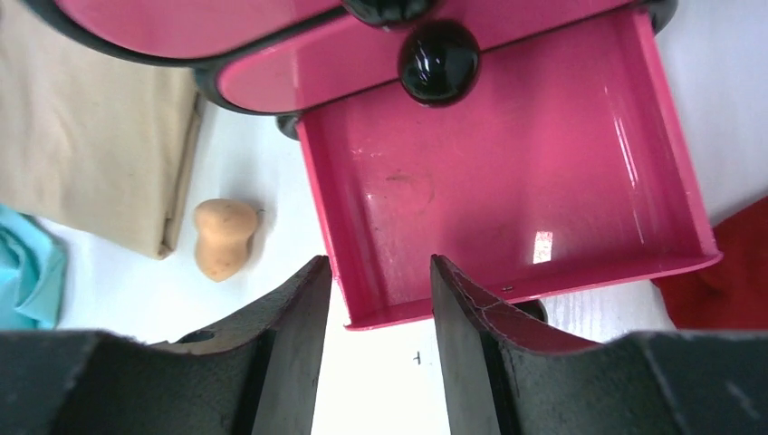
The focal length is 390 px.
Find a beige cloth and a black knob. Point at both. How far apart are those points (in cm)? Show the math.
Beige cloth: at (100, 120), depth ≈ 29.6 cm
Black knob: at (438, 63), depth ≈ 13.5 cm
Offset in the image plane ≈ 23.6 cm
Depth offset = 29.6 - 13.5 = 16.1 cm
Distance = √(offset in the image plane² + depth offset²) = √(23.6² + 16.1²) = 28.6 cm
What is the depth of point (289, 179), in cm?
26.7
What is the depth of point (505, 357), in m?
0.058
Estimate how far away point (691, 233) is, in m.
0.166
